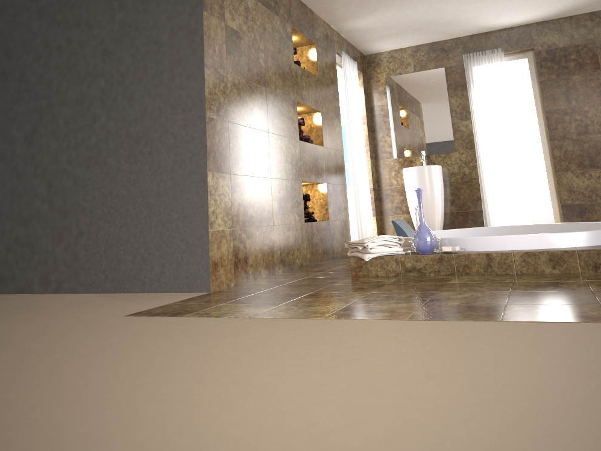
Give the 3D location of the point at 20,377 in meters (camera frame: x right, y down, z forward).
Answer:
(-0.80, 0.42, 1.63)

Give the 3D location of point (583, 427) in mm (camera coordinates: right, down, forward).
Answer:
(497, 345, 1019)

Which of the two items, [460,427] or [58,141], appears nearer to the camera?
[460,427]

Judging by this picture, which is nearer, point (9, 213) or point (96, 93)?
point (96, 93)

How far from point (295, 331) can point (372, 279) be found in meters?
1.44

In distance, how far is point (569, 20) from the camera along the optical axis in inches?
224

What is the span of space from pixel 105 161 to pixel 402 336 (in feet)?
8.44

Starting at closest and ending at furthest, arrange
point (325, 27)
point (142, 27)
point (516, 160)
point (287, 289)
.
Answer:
point (287, 289)
point (142, 27)
point (325, 27)
point (516, 160)

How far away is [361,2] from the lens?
4.93m

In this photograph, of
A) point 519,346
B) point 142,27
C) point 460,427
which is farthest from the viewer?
point 142,27

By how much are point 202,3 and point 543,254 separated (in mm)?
2600

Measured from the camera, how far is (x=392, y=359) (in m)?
1.55

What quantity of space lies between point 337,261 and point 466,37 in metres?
3.40

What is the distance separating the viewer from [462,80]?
623 centimetres

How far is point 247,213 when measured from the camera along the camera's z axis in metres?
3.69

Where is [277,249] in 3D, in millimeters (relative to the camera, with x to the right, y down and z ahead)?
(-173, 171, 4087)

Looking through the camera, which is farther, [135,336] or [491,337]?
[135,336]

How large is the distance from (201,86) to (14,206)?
1808 mm

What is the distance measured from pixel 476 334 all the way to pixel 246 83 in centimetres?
259

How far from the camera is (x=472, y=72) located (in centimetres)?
616

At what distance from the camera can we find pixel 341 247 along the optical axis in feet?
17.6

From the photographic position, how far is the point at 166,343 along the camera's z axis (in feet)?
6.36

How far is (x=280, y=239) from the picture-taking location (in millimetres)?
4141
